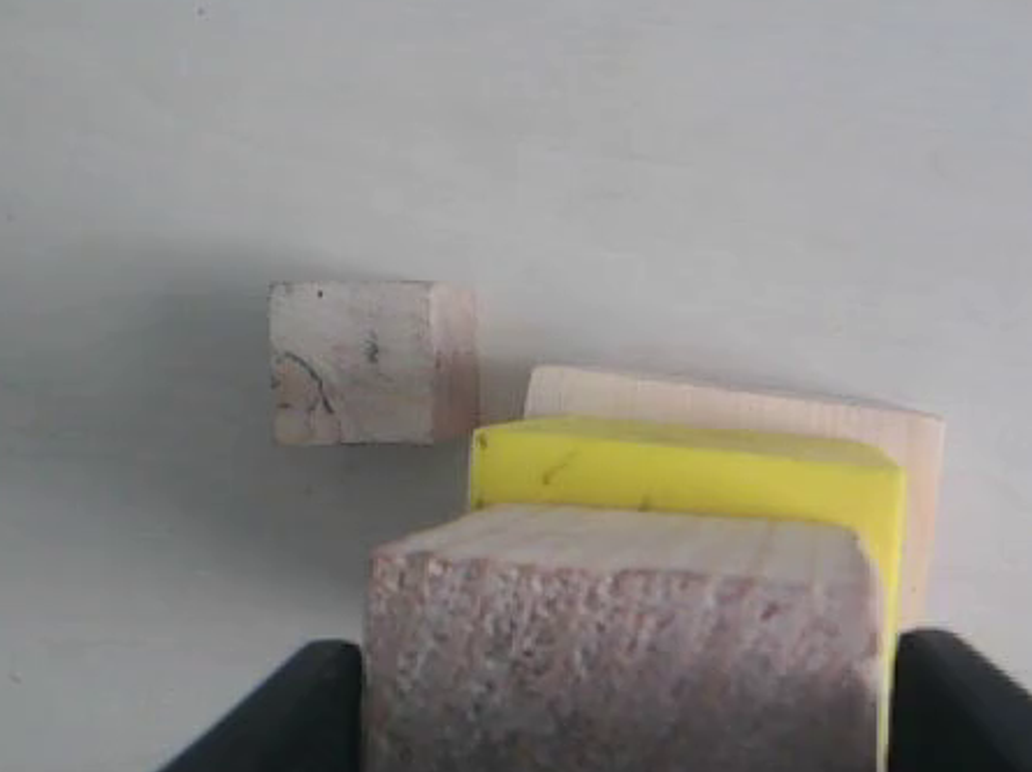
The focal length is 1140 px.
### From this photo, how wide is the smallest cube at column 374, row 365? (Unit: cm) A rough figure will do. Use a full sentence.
The true width of the smallest cube at column 374, row 365 is 5 cm.

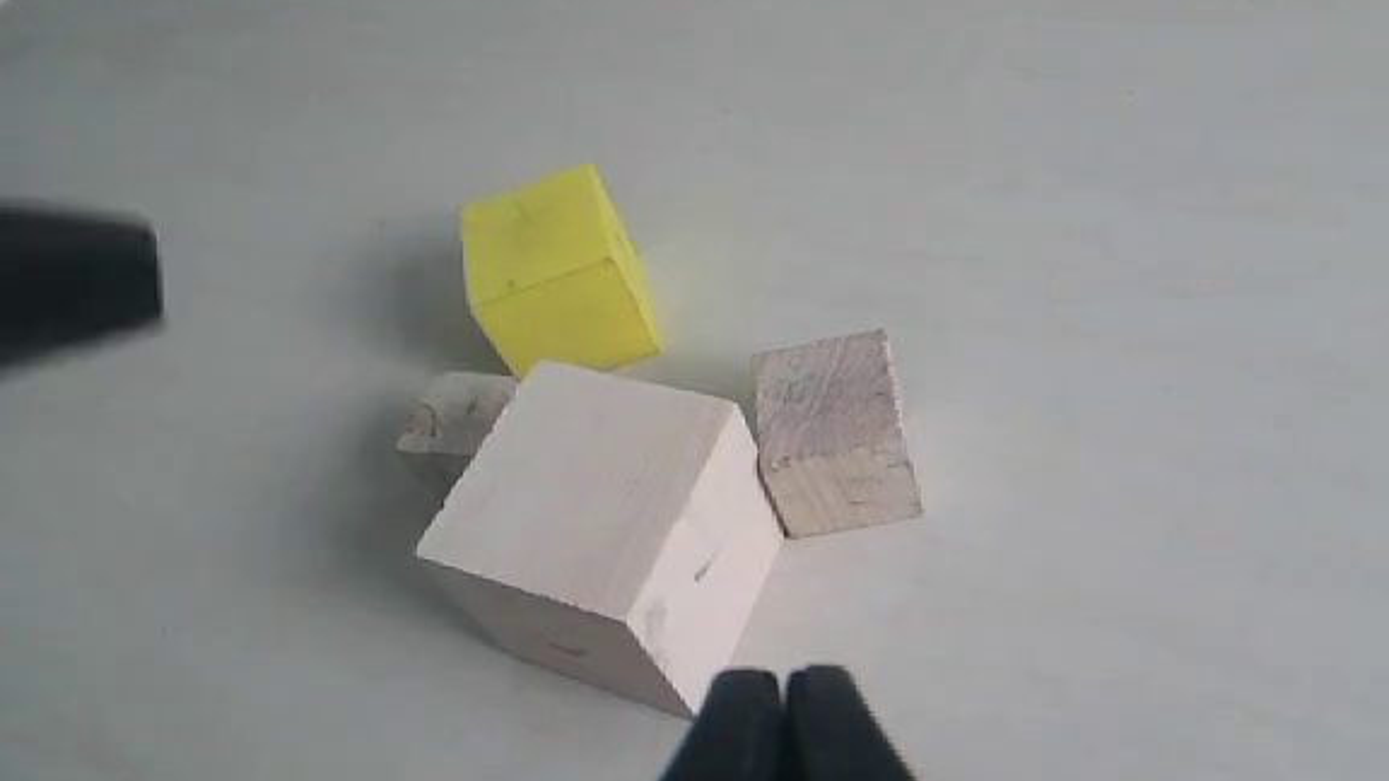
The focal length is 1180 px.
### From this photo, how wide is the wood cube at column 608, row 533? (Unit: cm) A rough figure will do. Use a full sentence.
The true width of the wood cube at column 608, row 533 is 11 cm.

